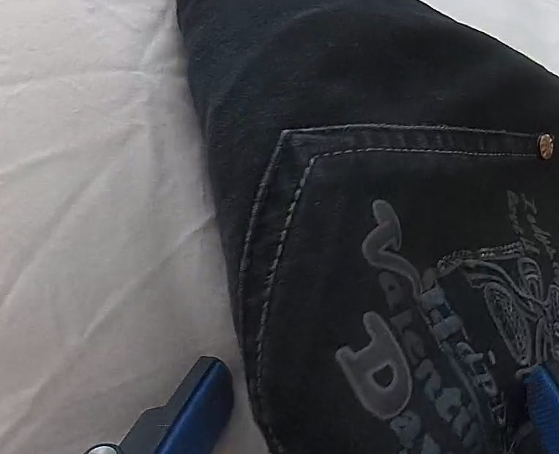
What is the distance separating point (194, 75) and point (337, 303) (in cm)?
8.3

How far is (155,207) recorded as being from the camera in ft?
0.40

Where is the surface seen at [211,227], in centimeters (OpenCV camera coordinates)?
(-2.0, 0.0, 12.9)

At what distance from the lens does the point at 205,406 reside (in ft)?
0.32

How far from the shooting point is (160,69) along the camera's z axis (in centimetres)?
13.8

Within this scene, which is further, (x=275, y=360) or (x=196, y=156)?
(x=196, y=156)

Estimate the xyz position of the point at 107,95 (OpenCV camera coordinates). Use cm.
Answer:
(-5.4, -3.9, 12.6)

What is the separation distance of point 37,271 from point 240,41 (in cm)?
8.7

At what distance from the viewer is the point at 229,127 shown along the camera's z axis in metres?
0.12

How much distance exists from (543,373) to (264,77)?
11.0 centimetres

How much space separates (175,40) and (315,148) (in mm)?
72

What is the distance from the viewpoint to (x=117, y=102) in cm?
12.7

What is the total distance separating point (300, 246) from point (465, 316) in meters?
0.05

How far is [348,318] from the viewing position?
101mm

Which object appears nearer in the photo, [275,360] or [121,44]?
[275,360]

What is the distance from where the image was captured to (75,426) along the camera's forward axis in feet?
0.31

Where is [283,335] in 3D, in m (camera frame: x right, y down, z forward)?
(0.000, 0.024, 0.097)

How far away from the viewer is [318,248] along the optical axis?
0.10 meters

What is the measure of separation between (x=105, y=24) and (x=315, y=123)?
84 millimetres

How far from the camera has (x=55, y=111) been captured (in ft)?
0.38
